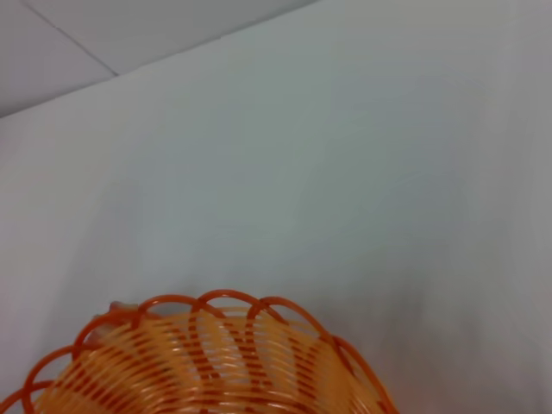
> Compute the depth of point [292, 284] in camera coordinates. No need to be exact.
0.30 m.
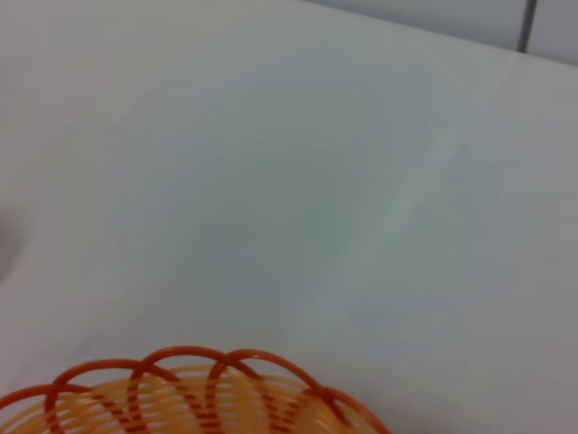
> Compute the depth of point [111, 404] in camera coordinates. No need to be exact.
0.22 m.
